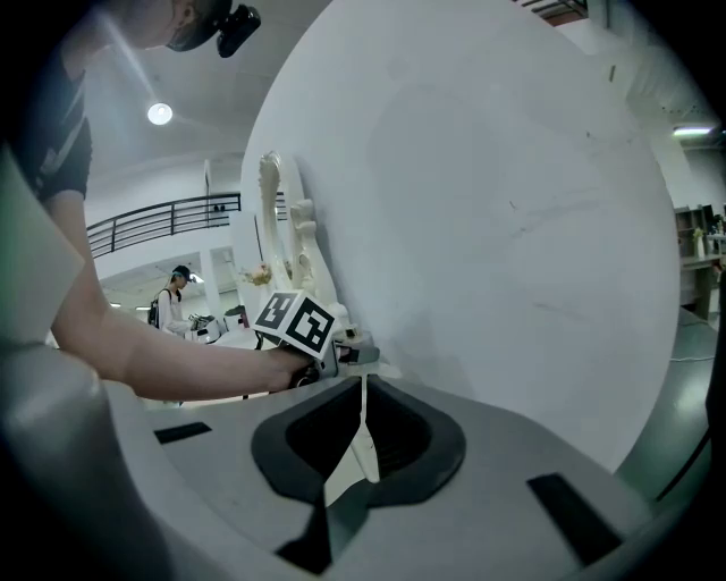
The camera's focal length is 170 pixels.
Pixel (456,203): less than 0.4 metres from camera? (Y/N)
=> Y
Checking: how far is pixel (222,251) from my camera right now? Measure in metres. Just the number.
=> 2.851
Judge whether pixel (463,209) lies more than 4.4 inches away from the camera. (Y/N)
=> Y
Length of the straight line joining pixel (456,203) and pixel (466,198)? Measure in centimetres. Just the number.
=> 1.5
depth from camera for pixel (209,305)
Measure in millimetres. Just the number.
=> 2508
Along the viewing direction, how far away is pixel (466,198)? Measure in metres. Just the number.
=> 0.178
